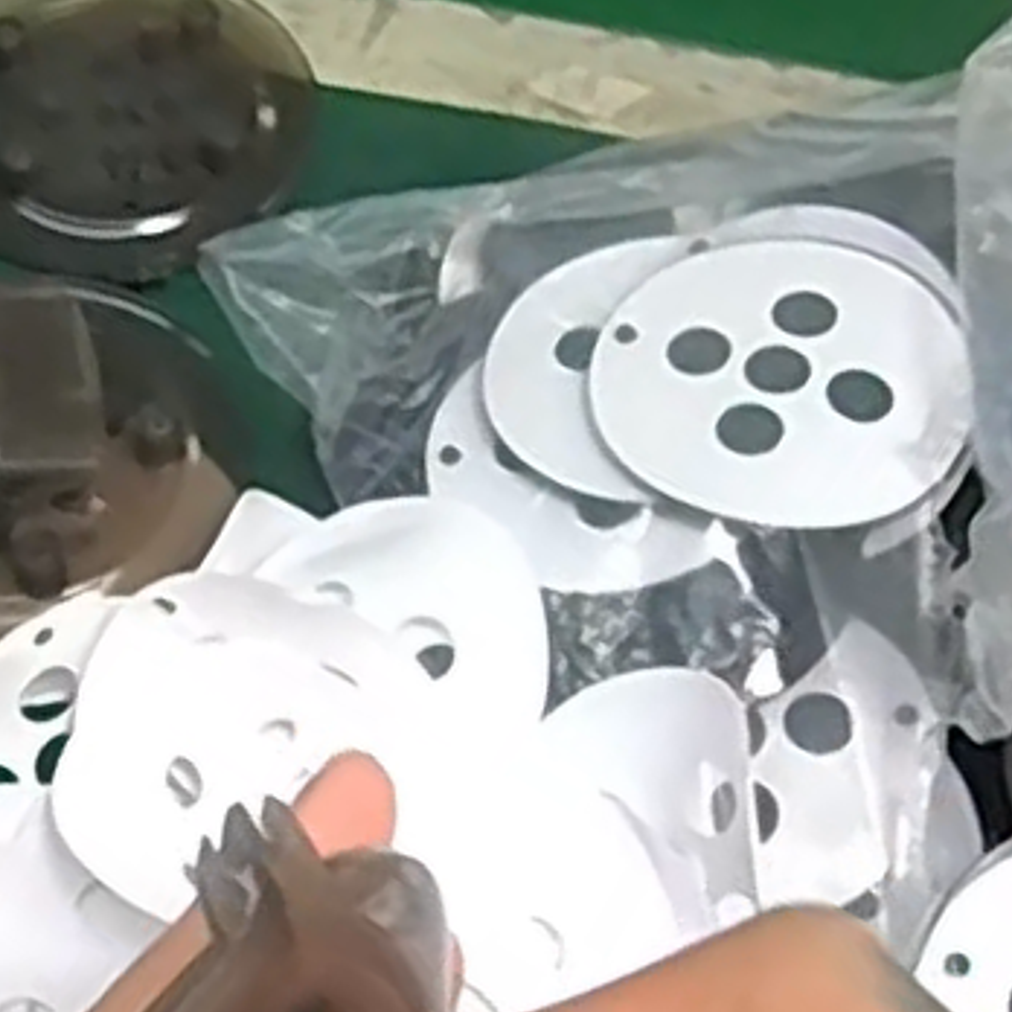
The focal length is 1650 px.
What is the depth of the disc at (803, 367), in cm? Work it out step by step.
Edges: (588, 385), (971, 385)
True size ≈ 6.5 cm
Apparent size = 971 - 588 = 383 px
Depth = focal length × true size / apparent size = 1650 × 6.5 / 383 = 28.0 cm
